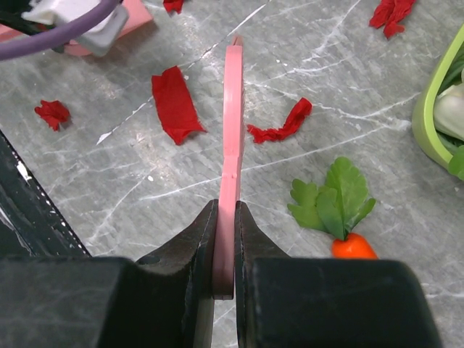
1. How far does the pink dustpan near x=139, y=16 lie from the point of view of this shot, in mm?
372 mm
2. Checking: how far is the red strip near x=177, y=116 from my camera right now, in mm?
374 mm
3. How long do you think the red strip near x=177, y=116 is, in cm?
8.7 cm
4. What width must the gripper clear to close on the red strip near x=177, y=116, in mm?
48 mm
